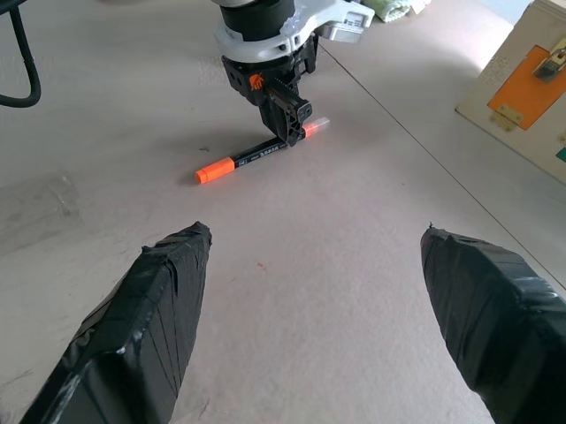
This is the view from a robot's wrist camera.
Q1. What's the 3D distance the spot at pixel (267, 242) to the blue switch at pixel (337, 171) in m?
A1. not in the image

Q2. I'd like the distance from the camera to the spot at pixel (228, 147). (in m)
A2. 0.298 metres

